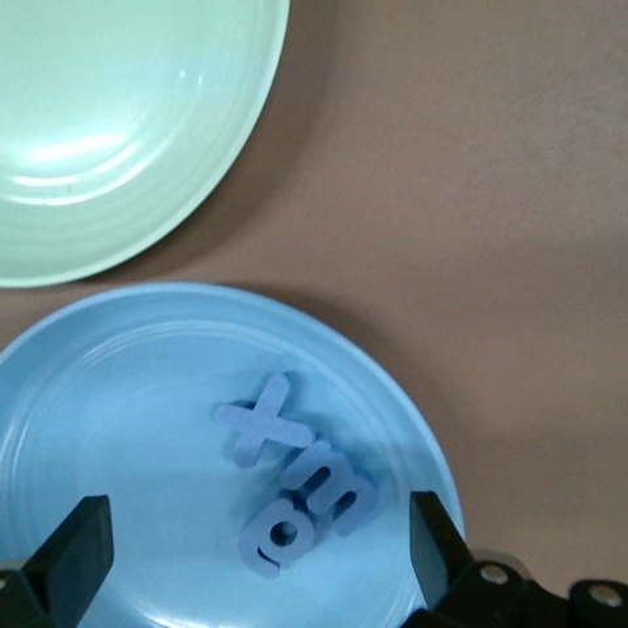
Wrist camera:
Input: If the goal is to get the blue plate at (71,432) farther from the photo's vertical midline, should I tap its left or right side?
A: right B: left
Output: A
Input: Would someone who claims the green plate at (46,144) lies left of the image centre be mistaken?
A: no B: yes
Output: A
